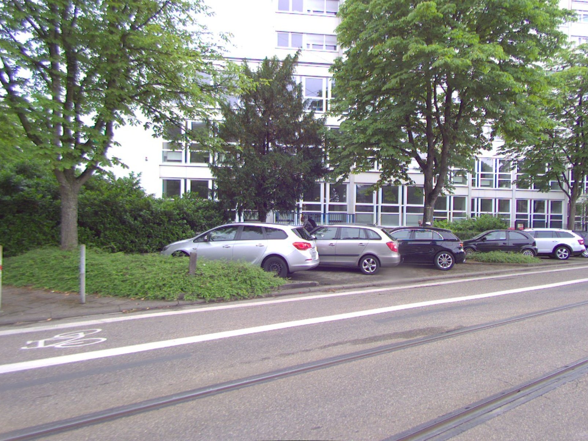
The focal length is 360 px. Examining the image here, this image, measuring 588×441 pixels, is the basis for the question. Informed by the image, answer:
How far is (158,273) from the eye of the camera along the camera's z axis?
24.7 ft

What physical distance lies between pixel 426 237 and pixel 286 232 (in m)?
5.65

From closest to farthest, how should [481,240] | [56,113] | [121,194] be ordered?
[56,113]
[121,194]
[481,240]

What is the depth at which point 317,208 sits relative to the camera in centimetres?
2462

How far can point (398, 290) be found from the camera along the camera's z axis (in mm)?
8189

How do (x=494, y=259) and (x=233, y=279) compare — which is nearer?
(x=233, y=279)

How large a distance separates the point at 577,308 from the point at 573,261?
1129 centimetres

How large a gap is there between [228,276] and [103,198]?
7.45 metres

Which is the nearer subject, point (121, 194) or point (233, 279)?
point (233, 279)

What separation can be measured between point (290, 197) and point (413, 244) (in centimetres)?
566

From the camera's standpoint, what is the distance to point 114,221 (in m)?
13.1

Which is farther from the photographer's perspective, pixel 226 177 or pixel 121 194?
pixel 226 177

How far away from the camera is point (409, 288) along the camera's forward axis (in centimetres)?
836

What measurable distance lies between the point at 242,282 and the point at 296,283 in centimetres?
137

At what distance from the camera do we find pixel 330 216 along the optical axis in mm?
25044

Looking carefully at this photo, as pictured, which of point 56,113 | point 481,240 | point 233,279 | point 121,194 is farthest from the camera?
point 481,240

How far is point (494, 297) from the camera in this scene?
746cm

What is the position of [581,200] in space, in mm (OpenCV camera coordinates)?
(29192, -1935, 36172)

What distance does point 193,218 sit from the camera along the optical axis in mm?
14552

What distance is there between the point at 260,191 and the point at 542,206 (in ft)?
107

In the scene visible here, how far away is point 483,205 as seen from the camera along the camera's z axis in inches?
1423

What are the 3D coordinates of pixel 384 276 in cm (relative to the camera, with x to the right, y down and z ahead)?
(264, 156, 1039)

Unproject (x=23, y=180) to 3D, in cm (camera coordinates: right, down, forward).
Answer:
(-885, -124, 1207)
